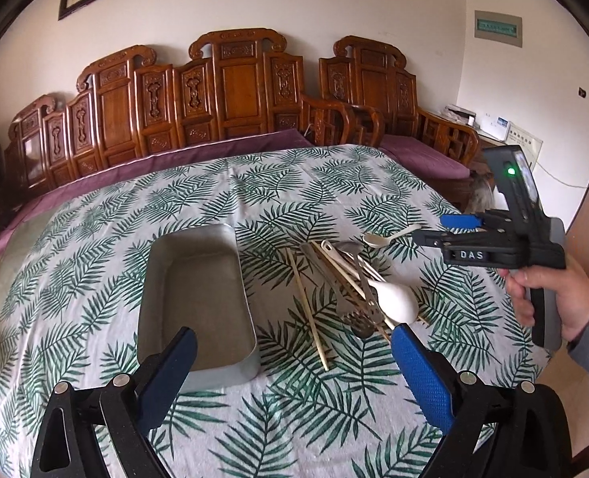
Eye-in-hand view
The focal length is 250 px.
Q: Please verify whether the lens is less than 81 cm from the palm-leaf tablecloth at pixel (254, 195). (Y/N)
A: Y
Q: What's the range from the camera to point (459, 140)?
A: 110.7 cm
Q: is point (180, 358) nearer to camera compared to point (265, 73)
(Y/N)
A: Y
